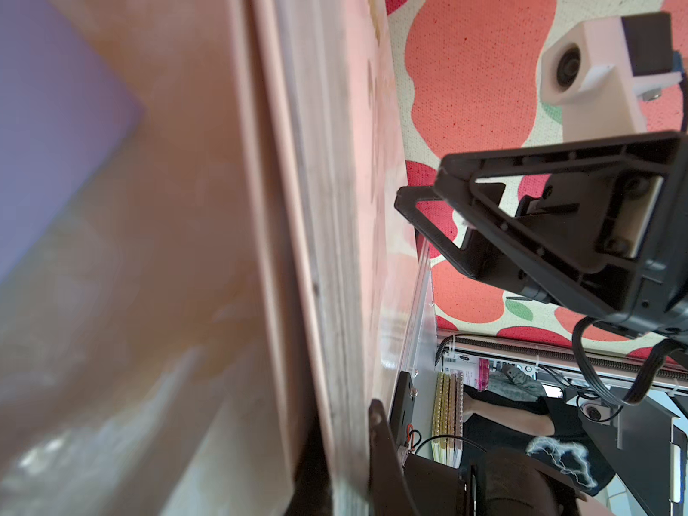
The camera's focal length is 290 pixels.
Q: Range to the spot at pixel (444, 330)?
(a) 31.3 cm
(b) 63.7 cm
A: b
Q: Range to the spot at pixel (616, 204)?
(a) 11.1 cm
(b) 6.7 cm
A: a
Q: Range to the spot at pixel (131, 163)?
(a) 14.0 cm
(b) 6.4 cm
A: b
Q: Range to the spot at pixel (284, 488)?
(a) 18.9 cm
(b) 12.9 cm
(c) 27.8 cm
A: b
